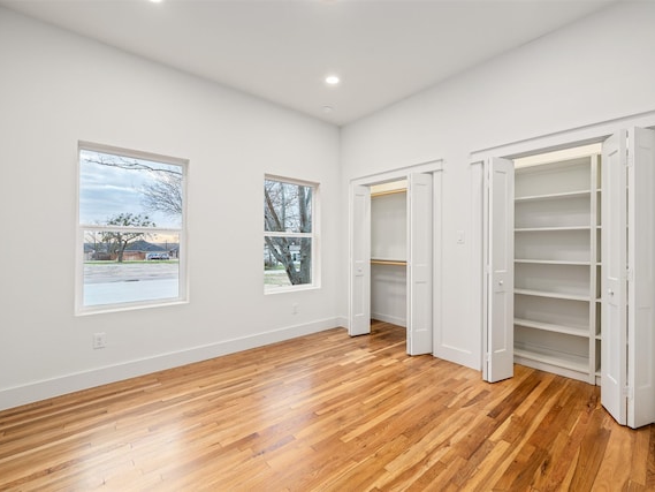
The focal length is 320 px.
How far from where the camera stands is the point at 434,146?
364cm

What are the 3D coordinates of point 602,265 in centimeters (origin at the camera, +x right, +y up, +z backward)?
(223, -16, -248)

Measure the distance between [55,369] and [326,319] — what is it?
305 centimetres

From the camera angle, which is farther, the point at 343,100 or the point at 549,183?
the point at 343,100

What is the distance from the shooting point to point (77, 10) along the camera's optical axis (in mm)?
2598

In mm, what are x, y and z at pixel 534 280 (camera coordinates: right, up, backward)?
(2313, -384, -3446)

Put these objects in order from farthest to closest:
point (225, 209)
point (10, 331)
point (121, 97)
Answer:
point (225, 209) → point (121, 97) → point (10, 331)

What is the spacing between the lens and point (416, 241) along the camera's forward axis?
365 cm

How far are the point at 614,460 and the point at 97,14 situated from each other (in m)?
4.83

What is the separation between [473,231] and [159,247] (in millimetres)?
3318

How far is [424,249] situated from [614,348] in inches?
73.6

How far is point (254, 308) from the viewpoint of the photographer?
4003 millimetres

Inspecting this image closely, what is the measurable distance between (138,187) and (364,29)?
265cm

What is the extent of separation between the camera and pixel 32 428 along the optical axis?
229 centimetres

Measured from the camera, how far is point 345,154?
484 cm

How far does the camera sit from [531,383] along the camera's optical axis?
9.45 ft

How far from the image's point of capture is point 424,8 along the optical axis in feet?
8.14

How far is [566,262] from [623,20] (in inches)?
78.1

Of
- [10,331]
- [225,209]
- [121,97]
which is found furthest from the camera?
[225,209]

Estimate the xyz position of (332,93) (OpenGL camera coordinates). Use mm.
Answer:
(64, 1880, -3908)

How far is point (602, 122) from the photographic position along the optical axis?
244 cm

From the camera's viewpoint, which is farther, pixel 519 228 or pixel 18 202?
pixel 519 228
